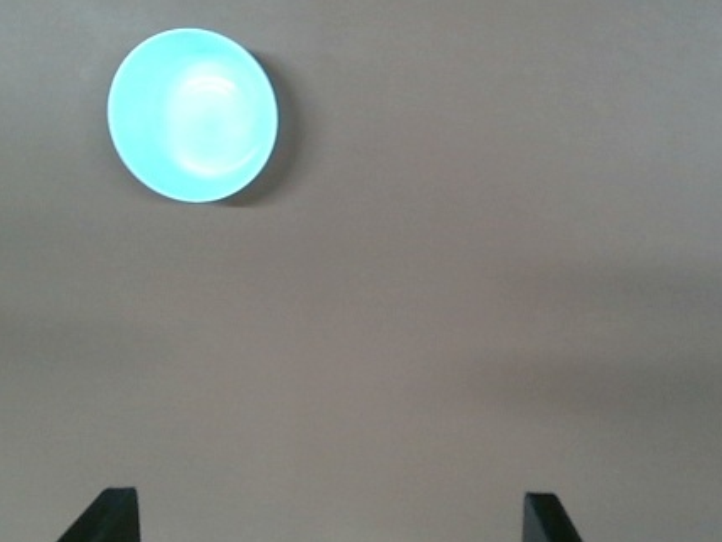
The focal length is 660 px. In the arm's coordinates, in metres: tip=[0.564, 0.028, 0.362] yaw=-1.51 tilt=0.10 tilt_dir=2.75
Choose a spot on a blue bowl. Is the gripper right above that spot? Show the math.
Blue bowl: at (191, 105)
Where the gripper would land: (381, 253)
Offset right in the picture: about -0.141 m
Offset up in the picture: about 0.115 m
Picture right, in the arm's axes = (cos(yaw), sin(yaw)) = (cos(-1.51), sin(-1.51)) = (0.061, -0.998)
Picture up, in the arm's axes = (-sin(yaw), cos(yaw)) = (0.998, 0.061)
Move = offset right * picture right + offset up * picture up = -0.141 * (0.061, -0.998) + 0.115 * (0.998, 0.061) = (0.106, 0.148) m
Goal = tip + move = (0.564, 0.028) + (0.106, 0.148) = (0.670, 0.176) m
Distance to move = sqrt(0.106^2 + 0.148^2) = 0.182 m
Lined up (within 0.02 m)? 0.182 >= 0.02, so no
